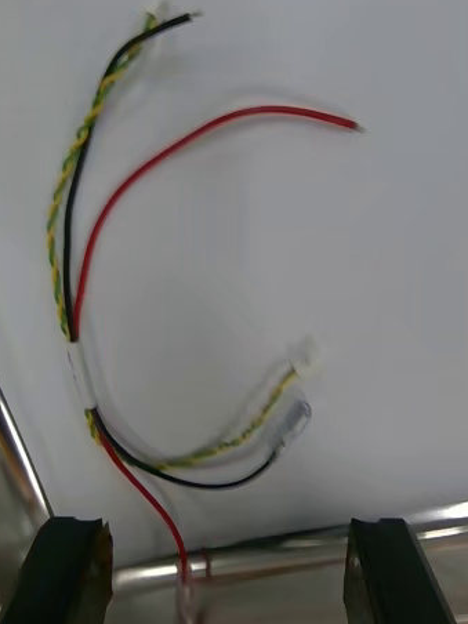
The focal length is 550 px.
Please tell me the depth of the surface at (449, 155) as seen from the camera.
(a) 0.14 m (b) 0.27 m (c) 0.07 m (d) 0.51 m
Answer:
(a) 0.14 m
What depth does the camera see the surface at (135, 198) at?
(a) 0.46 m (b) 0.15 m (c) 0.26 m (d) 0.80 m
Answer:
(b) 0.15 m
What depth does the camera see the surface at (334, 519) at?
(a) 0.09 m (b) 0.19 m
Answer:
(b) 0.19 m
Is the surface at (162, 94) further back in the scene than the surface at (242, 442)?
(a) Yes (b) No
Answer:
(b) No
